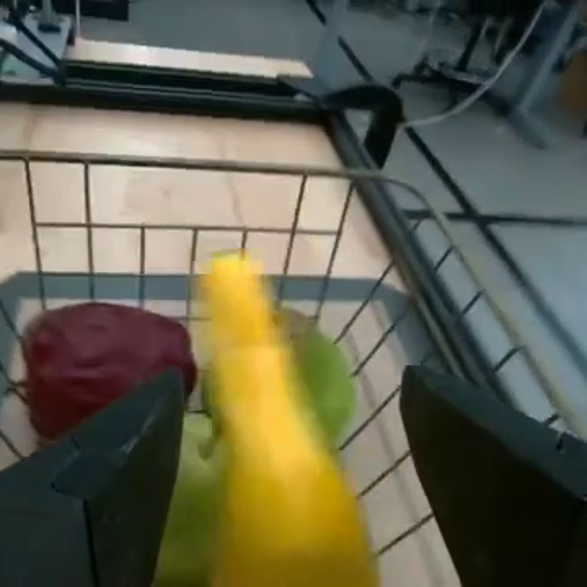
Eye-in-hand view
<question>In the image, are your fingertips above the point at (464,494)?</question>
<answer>Yes.</answer>
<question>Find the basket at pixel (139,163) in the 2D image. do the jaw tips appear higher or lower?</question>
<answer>Lower.</answer>
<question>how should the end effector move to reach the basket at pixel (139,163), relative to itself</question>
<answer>Left by 5.6 cm, then up by 2.8 cm, then forward by 14.8 cm.</answer>
